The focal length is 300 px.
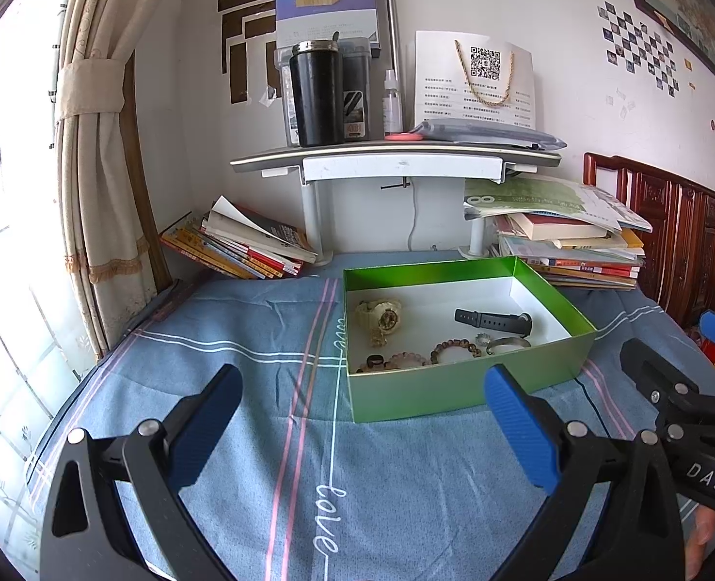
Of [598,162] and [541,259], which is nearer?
[541,259]

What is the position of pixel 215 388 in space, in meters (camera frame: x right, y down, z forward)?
(-0.048, 0.033, 0.089)

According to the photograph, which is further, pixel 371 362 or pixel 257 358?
pixel 257 358

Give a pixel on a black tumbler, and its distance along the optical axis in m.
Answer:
(316,95), 0.335 m

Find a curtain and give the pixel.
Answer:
(96, 167)

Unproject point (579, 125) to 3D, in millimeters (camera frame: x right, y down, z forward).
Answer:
(548, -403, 498)

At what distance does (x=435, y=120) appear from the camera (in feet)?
1.160

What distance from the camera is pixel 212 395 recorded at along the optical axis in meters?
0.086

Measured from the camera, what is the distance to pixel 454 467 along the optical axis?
0.736 feet

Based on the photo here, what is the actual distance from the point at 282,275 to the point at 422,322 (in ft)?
0.938

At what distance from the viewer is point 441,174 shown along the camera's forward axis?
0.326 metres

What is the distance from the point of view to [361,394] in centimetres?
25.4

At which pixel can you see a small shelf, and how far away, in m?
(396, 160), 0.322 m

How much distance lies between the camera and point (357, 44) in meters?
0.343

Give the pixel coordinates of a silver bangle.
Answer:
(506, 341)

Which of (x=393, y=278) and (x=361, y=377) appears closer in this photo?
(x=361, y=377)

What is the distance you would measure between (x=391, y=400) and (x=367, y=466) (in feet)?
0.219

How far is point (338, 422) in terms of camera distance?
0.927 feet

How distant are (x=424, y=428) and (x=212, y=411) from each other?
23.6 centimetres

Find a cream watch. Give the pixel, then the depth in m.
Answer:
(379, 315), 0.382 m

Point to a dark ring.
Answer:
(374,360)

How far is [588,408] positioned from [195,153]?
865 millimetres

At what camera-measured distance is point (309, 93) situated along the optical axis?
1.092 feet
